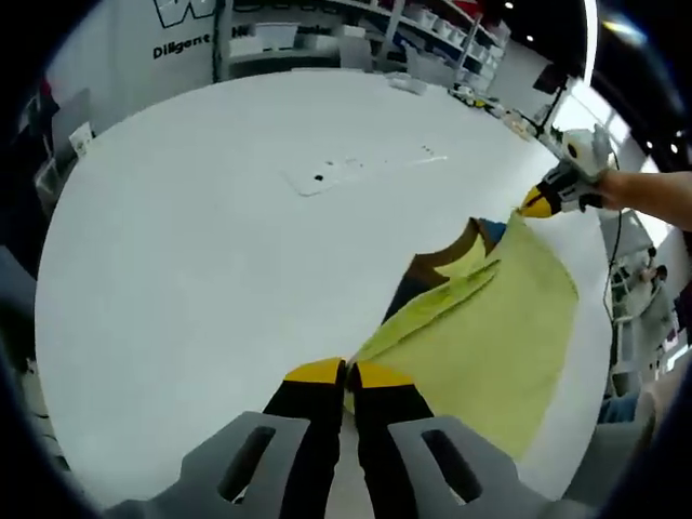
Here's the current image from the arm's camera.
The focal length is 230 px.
What's the as-the-crow-flies distance from the yellow garment near (487, 324) to the white table near (216, 249)? No need to be exact.
Answer:
roughly 10 in
I'd like the distance from the camera to the white table near (216, 249). No need to be exact.
Answer:
roughly 7 in
please estimate depth for the yellow garment near (487, 324)
No need to be exact.
Answer:
roughly 7 in
